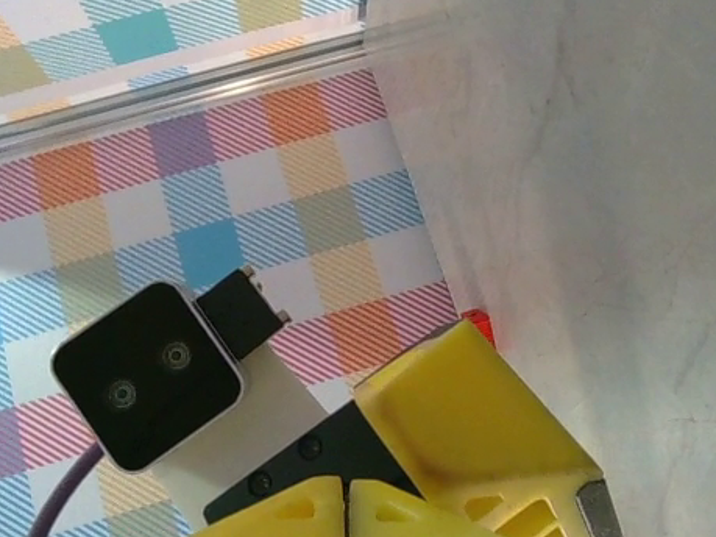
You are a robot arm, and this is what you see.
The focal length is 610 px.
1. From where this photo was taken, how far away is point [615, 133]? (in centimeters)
Point [615, 133] sits about 35 cm away.
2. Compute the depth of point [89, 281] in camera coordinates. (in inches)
That's 33 in.
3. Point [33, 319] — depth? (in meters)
Maybe 0.83 m.
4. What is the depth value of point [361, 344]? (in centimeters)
Estimated at 84 cm.
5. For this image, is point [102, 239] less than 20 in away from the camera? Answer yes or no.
No
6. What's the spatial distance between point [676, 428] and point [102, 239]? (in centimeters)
I'd say 75 cm.
